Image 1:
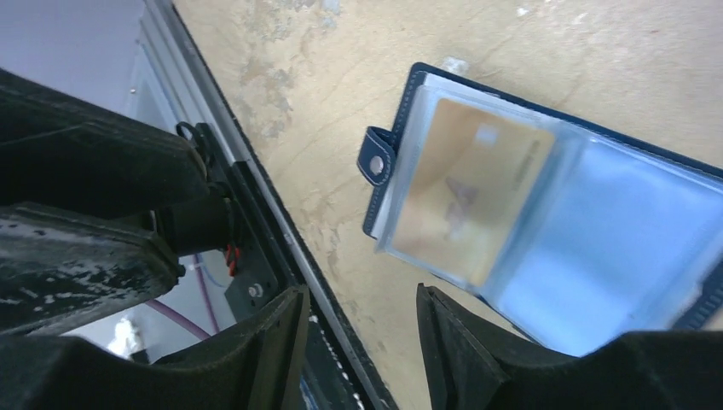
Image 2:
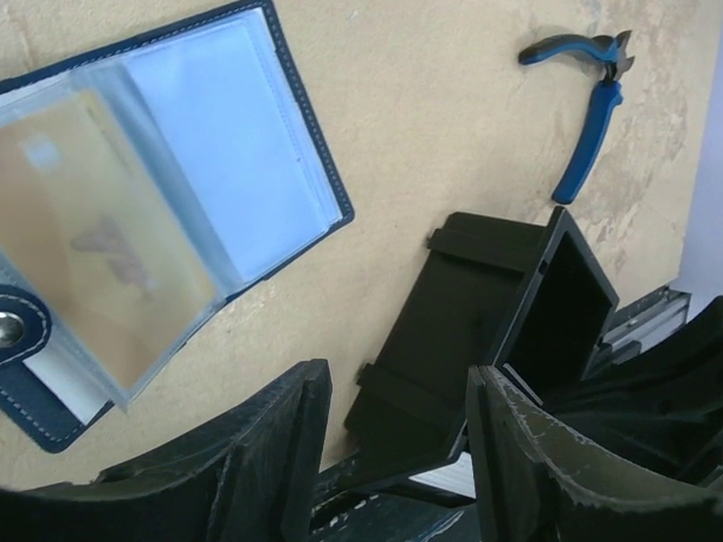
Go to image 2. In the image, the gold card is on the left.
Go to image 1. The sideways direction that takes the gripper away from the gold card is left.
